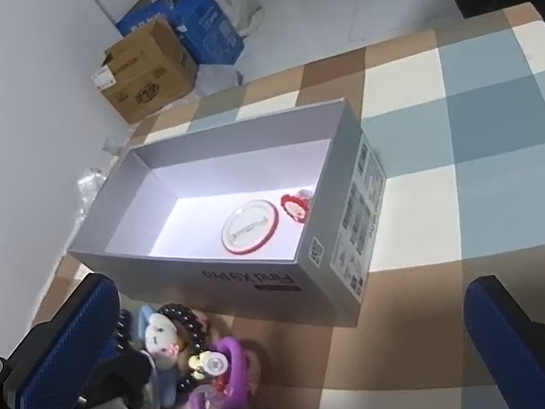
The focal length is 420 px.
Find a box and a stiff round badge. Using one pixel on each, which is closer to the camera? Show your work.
Box: pixel (149, 231), depth ≈ 30.6 cm
Stiff round badge: pixel (250, 225), depth ≈ 26.8 cm
Depths: 26.8 < 30.6
Closer: stiff round badge
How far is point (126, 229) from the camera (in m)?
0.29
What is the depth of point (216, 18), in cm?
145.4
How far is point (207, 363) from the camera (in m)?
0.18
